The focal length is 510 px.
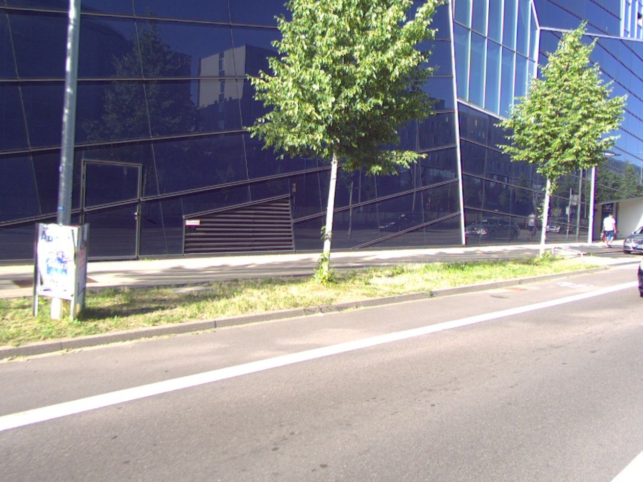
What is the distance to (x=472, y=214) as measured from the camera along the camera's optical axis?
872 inches

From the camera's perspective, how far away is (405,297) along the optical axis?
9.79 metres

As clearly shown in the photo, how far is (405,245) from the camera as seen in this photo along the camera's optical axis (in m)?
19.0

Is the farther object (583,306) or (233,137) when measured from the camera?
(233,137)

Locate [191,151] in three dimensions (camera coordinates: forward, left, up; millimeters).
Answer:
(12405, 3260, 2168)

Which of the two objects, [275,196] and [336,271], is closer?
[336,271]

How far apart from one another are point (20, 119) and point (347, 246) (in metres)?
10.1

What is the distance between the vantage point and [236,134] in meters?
13.2

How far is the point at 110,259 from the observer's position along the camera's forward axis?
1101cm

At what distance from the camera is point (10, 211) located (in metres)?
9.60

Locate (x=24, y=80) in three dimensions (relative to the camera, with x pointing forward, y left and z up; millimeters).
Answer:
(9576, 5981, 3092)

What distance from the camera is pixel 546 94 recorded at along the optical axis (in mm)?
16909

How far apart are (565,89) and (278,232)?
34.0 feet

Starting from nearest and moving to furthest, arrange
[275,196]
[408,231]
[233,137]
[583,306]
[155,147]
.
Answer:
[583,306] → [155,147] → [233,137] → [275,196] → [408,231]

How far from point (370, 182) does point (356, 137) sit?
688 cm

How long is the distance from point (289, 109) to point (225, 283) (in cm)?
335

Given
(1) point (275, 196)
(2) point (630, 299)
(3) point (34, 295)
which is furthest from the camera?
(1) point (275, 196)

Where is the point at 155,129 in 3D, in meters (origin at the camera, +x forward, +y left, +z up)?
(11.66, 3.95, 2.55)

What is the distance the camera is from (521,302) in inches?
388

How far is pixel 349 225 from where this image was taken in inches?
657

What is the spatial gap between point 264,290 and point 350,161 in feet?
12.6

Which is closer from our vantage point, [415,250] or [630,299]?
[630,299]

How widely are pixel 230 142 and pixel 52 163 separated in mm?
4544
